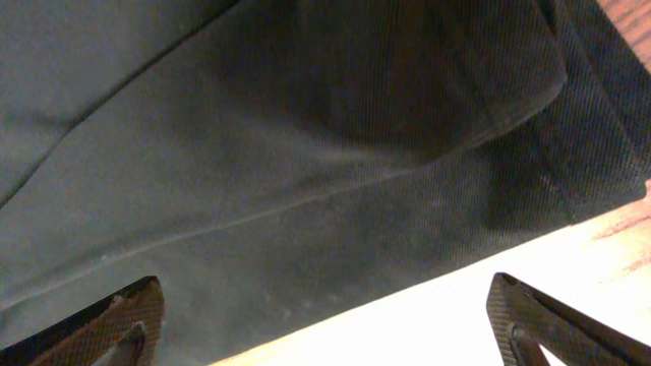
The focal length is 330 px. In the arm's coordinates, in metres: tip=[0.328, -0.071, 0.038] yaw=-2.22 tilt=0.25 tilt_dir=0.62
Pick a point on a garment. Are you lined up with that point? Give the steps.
Garment: at (342, 143)
Where the gripper would land: (350, 222)
Error right in the picture: about -0.004 m
Error up in the picture: about 0.036 m
Picture right, in the arm's axes = (cos(yaw), sin(yaw)) = (cos(-2.22), sin(-2.22)) = (-0.605, -0.797)
Picture up, in the arm's axes = (-sin(yaw), cos(yaw)) = (0.797, -0.605)
Move = error right * picture right + error up * picture up = -0.004 * (-0.605, -0.797) + 0.036 * (0.797, -0.605) = (0.031, -0.019) m
New position = tip + move = (0.328, -0.071) + (0.031, -0.019) = (0.359, -0.090) m
Distance to move = sqrt(0.031^2 + (-0.019)^2) = 0.036 m
Lined up (within 0.02 m)? 0.036 >= 0.02, so no
